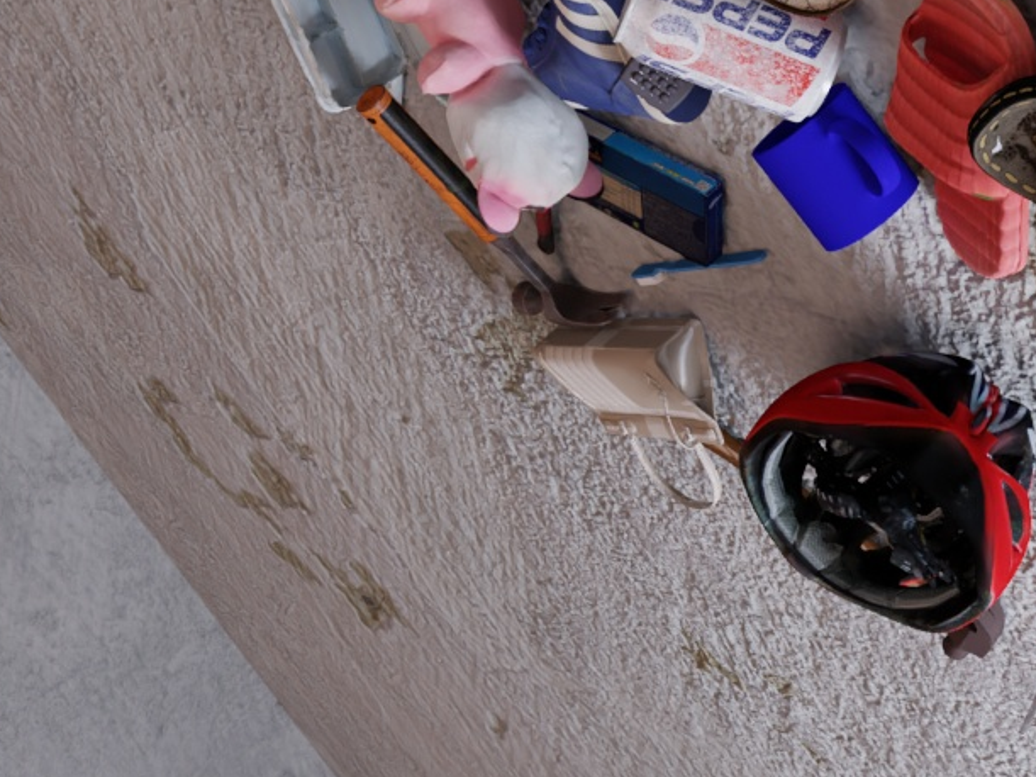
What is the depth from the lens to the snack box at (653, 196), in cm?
124.9
